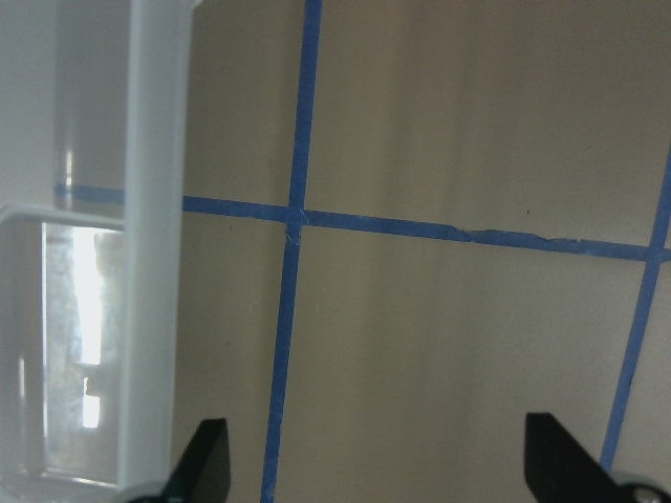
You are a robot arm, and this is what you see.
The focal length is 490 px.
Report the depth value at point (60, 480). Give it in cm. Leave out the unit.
35.3
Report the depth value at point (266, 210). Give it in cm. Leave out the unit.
31.6
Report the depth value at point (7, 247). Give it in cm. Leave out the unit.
32.1
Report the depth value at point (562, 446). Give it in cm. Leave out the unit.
12.2
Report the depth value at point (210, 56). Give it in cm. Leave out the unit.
29.9
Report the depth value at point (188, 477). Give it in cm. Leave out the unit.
11.3
